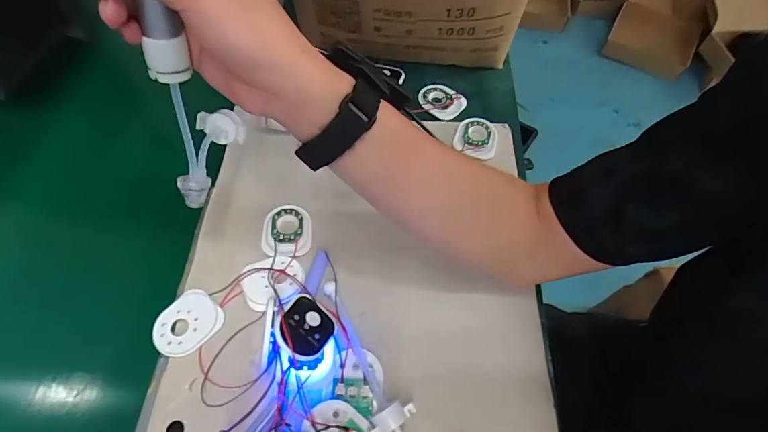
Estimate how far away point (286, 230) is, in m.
0.407
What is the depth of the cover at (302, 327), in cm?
34.7
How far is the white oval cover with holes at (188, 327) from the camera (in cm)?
36.0
